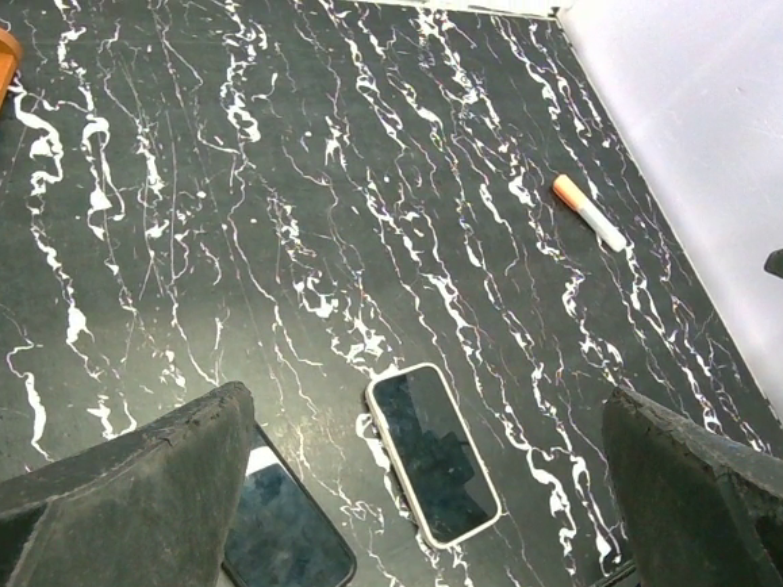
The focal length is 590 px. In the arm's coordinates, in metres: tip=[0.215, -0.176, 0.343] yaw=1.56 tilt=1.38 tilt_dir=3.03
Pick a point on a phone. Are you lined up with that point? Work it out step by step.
Phone: pixel (444, 478)
Where the gripper would land, going straight down: (221, 547)
Offset right in the picture: about 0.170 m
Offset up in the picture: about 0.064 m
Picture right, in the arm's axes = (cos(yaw), sin(yaw)) = (cos(1.56), sin(1.56)) = (0.011, 1.000)
Picture up, in the arm's axes = (-sin(yaw), cos(yaw)) = (-1.000, 0.011)
Move = offset right * picture right + offset up * picture up = 0.170 * (0.011, 1.000) + 0.064 * (-1.000, 0.011) = (-0.062, 0.171) m
Goal = tip + move = (0.215, -0.176) + (-0.062, 0.171) = (0.153, -0.005) m
Distance to move = sqrt((-0.062)^2 + 0.171^2) = 0.182 m
Lined up (within 0.02 m)? 0.182 >= 0.02, so no
